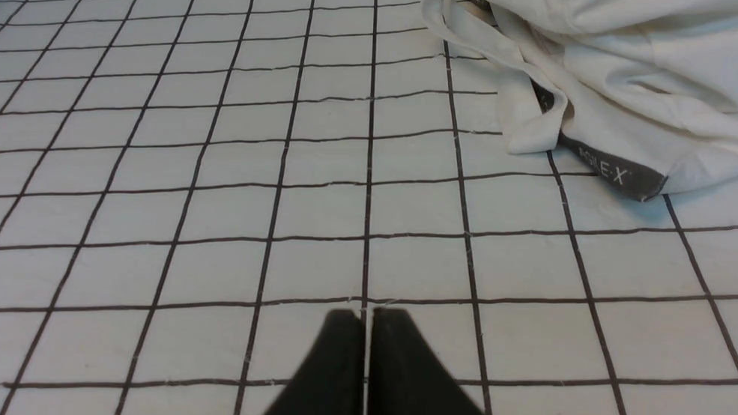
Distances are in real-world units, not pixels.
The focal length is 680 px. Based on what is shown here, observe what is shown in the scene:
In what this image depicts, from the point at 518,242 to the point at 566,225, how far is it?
1.00 inches

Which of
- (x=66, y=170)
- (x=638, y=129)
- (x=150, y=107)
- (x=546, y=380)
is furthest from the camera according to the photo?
(x=150, y=107)

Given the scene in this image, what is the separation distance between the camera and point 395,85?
420 mm

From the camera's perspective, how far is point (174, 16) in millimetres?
511

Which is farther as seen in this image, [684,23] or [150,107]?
[150,107]

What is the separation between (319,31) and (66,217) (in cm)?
21.8

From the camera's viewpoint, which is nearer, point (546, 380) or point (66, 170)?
point (546, 380)

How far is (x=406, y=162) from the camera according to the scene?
0.365m

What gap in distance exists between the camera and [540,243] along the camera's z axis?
316 millimetres

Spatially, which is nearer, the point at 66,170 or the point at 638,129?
the point at 638,129

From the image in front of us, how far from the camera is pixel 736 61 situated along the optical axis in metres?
0.340

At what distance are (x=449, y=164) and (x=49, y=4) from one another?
14.97 inches

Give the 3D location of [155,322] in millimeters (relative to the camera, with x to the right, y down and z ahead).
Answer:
(-94, 51, 298)

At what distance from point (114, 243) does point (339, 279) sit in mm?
118

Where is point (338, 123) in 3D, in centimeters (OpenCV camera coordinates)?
(-1.8, -5.0, 39.6)

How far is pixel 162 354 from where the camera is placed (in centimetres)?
28.5

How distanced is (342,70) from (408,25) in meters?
0.069

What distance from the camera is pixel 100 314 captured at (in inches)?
11.95

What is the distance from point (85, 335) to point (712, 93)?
325 mm

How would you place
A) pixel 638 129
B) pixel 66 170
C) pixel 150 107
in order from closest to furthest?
pixel 638 129 < pixel 66 170 < pixel 150 107

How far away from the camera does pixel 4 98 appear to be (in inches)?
17.43

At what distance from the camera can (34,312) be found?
1.007 feet

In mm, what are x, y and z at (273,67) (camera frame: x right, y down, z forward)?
(-63, -94, 448)
